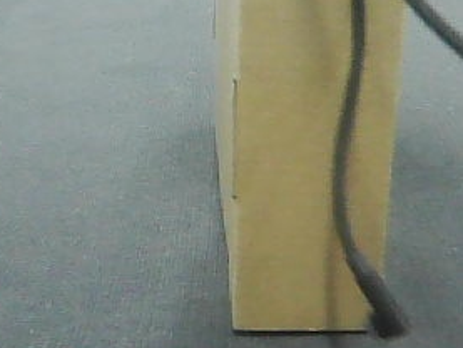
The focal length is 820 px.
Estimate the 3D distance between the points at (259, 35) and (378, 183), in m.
0.065
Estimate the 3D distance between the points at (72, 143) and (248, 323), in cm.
24.5
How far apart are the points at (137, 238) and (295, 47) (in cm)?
16.1
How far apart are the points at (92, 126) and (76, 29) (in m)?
0.247
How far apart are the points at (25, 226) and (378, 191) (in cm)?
19.5
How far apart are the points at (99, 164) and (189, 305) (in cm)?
16.4
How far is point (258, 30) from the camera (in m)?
0.263
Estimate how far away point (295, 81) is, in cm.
26.9
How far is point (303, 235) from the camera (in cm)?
29.0
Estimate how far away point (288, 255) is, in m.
0.293
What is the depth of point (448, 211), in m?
0.408
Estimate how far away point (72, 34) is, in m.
0.749
